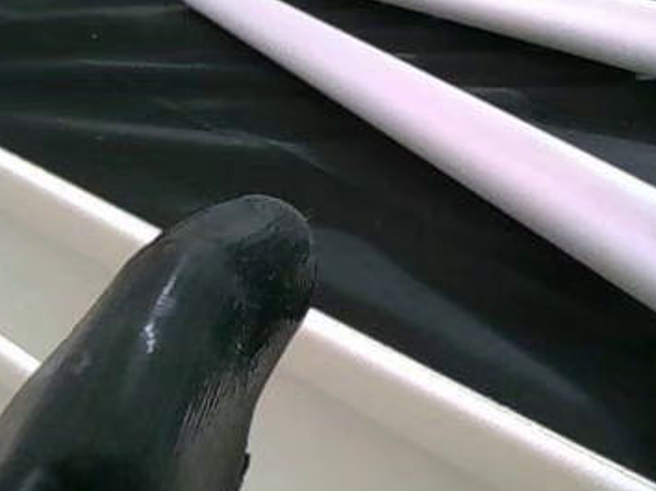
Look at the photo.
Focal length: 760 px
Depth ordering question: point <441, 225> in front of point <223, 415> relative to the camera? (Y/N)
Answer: N
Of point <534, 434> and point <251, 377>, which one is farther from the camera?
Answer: Point <534, 434> is the more distant one.
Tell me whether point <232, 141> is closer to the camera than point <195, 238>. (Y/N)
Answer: N
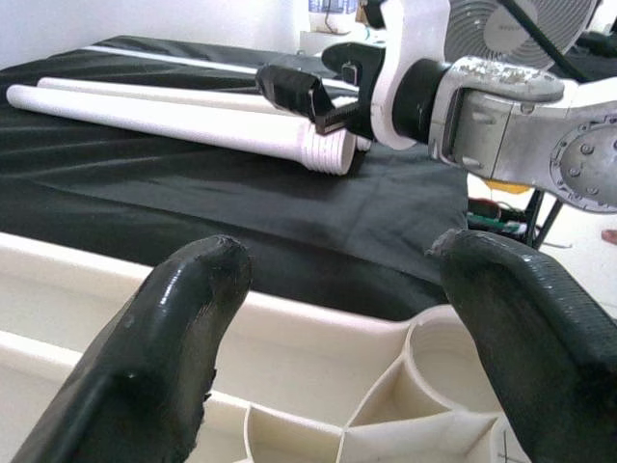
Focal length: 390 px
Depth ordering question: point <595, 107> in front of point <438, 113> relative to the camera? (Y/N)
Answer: Y
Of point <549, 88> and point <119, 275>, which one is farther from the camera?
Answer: Point <119, 275> is the more distant one.
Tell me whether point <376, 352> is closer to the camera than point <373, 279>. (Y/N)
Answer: Y
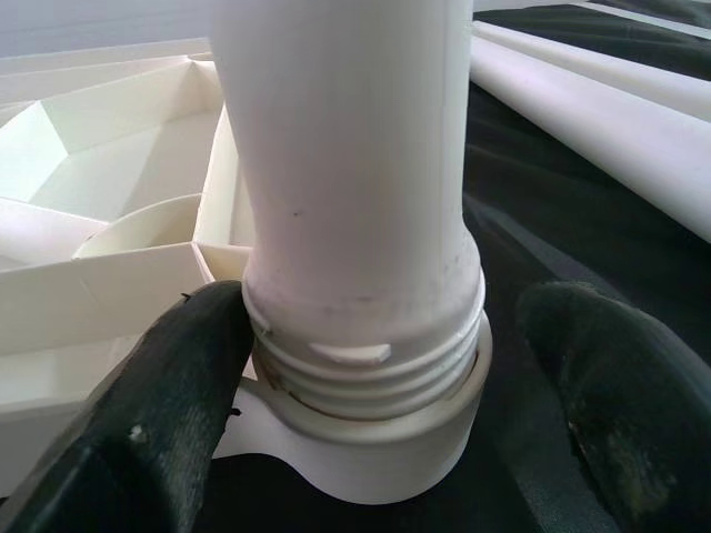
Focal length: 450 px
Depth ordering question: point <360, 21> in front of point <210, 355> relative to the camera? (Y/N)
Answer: Y
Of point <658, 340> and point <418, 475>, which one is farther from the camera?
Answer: Point <418, 475> is the more distant one.
